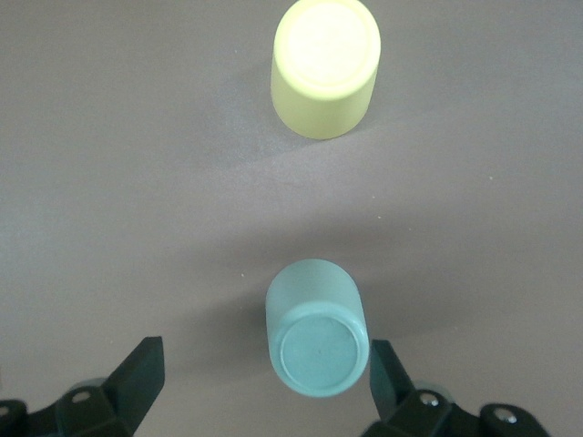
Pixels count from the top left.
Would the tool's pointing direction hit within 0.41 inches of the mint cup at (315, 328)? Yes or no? No.
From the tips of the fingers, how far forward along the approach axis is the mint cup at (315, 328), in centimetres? 2.8 centimetres.
